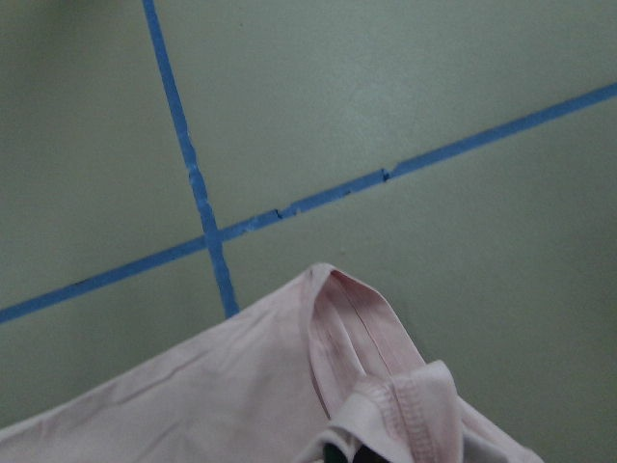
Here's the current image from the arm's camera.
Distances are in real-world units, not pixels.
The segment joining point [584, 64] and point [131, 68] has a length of 36 centimetres.
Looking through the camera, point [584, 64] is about 33 centimetres away.
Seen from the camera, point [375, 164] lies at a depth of 31 centimetres.
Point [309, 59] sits 36 centimetres from the camera.
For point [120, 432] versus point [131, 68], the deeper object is point [131, 68].
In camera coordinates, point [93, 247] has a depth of 31 centimetres.
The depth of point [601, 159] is 29 centimetres.
